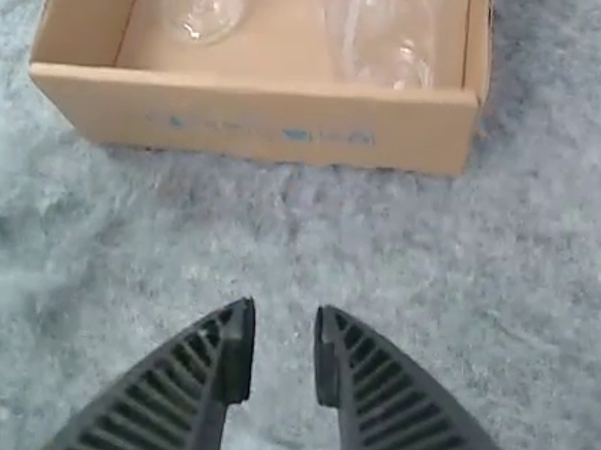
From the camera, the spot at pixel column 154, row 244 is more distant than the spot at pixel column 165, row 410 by 0.16 m.
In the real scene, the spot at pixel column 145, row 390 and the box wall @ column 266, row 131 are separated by 0.15 m, point to point.
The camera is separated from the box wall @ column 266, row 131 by 0.24 m.
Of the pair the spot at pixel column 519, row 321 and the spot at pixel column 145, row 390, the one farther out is the spot at pixel column 519, row 321.
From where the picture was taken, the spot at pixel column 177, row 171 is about 0.27 m away.
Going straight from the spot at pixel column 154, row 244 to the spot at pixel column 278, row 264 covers 0.05 m.
